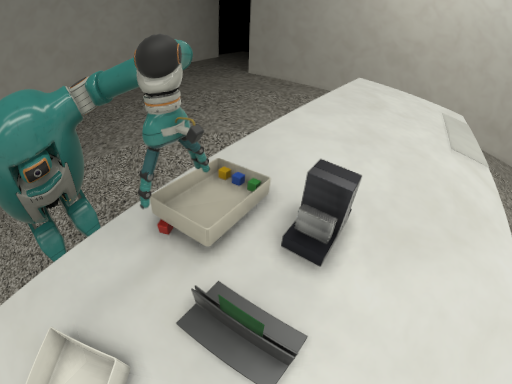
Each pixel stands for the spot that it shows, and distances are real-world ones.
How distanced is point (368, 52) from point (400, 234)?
14.589 ft

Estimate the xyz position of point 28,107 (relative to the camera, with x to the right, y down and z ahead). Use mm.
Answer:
(-624, -232, 457)

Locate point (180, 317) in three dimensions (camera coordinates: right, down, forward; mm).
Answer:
(-136, 225, 398)

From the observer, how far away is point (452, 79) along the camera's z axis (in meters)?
3.046

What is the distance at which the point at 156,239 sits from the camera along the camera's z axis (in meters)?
0.536

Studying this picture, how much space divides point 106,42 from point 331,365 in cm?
655.9

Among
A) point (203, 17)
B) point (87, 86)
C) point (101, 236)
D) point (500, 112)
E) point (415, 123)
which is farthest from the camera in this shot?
point (203, 17)

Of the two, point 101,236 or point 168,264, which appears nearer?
point 168,264

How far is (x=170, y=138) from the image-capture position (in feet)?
1.260

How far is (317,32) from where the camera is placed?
407.0 centimetres

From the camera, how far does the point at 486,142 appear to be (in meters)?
3.109

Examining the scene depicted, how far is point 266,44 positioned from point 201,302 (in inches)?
220.13

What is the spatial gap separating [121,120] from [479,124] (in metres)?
5.881

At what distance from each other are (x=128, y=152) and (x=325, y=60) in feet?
12.955

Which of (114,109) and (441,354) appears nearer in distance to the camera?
(441,354)

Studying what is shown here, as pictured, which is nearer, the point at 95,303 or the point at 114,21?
the point at 95,303

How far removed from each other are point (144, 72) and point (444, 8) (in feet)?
15.796

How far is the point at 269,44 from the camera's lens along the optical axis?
15.672 feet

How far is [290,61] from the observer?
4741 mm

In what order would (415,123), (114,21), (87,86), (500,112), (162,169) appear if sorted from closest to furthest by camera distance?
1. (87,86)
2. (415,123)
3. (162,169)
4. (500,112)
5. (114,21)

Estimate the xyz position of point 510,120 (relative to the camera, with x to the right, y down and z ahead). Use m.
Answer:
(4.434, -1.246, 2.611)

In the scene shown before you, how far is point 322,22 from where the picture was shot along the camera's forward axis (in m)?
3.897

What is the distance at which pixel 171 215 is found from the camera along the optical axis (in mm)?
511
